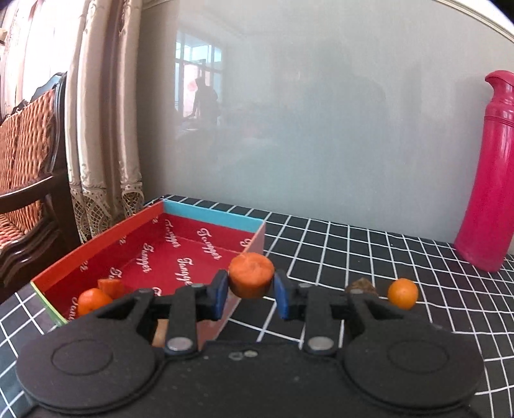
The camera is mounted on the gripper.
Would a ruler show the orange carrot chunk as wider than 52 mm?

no

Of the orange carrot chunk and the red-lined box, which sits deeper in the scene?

The red-lined box lies farther out.

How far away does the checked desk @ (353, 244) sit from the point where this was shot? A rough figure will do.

381 mm.

